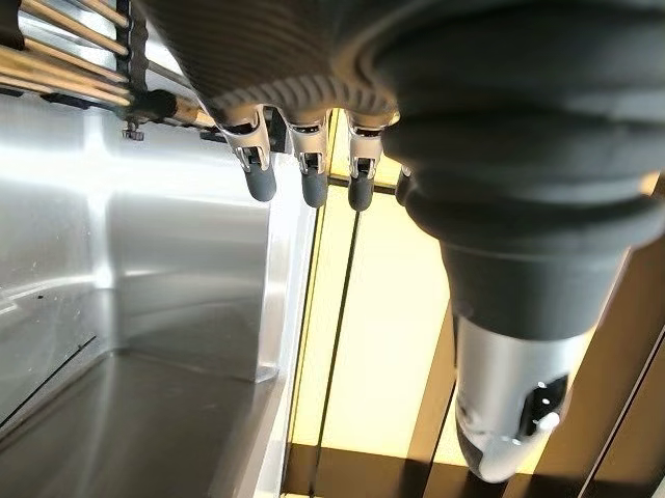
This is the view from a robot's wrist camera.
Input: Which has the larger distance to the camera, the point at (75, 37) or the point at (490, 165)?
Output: The point at (75, 37).
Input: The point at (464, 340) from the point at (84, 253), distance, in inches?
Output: 15.1 in.
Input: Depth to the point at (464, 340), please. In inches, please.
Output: 2.7 in.
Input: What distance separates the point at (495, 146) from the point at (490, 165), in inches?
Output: 0.1 in.
